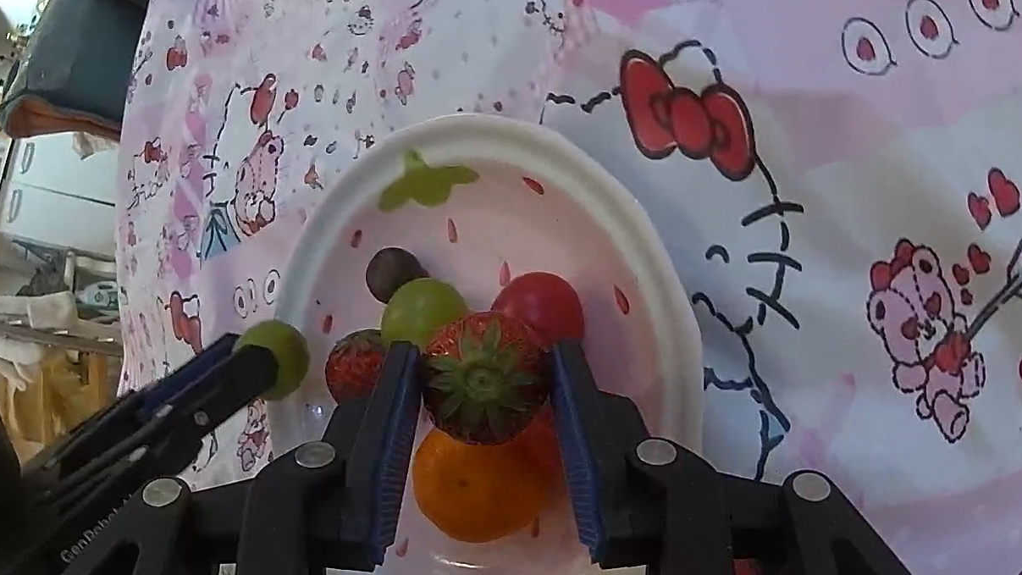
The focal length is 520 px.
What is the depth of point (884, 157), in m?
0.100
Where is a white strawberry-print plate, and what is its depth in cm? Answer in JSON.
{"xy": [640, 246], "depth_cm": 13.6}
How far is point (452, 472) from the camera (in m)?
0.147
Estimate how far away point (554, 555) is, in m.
0.149
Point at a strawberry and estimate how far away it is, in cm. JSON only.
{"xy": [483, 381], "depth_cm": 11.4}
